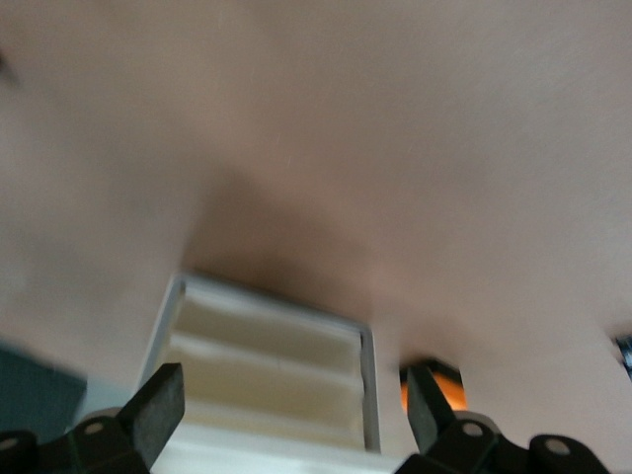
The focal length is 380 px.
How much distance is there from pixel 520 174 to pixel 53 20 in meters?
0.398

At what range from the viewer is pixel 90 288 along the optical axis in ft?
1.736

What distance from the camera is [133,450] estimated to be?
8.9 centimetres

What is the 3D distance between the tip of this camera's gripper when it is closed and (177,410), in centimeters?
4.8

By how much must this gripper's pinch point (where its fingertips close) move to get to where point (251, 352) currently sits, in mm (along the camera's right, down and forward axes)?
(-78, 83, 337)

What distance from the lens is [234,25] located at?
0.272m

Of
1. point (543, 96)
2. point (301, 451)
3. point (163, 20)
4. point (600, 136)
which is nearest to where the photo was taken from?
point (163, 20)

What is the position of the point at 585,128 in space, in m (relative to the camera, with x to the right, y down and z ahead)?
(0.220, -0.093, 0.313)

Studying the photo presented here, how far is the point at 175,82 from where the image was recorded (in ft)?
1.003

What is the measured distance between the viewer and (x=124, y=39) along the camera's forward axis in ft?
0.932

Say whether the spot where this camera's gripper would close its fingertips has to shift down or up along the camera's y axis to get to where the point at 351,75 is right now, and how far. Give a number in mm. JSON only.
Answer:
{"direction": "up", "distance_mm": 190}

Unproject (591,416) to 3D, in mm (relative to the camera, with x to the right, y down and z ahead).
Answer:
(531, 342, 741)

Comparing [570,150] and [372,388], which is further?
[372,388]

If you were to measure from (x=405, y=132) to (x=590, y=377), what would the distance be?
1.898ft

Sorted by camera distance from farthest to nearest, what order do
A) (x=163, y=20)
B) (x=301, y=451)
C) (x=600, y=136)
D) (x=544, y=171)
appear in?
1. (x=301, y=451)
2. (x=544, y=171)
3. (x=600, y=136)
4. (x=163, y=20)

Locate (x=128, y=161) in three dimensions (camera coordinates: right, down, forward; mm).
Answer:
(-183, -77, 366)

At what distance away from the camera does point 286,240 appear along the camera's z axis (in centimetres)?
43.4

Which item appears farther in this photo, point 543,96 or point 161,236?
point 161,236

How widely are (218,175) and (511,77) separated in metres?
0.264

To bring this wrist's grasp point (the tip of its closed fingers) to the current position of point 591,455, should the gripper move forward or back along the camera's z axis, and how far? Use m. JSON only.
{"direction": "back", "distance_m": 0.070}

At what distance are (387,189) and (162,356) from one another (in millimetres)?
300

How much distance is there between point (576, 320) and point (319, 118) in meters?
0.448

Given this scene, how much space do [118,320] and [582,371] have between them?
0.743 m

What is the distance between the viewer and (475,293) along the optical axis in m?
0.483

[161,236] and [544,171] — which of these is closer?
[544,171]

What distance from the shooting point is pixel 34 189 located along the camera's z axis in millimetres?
400

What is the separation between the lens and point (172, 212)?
0.413 m
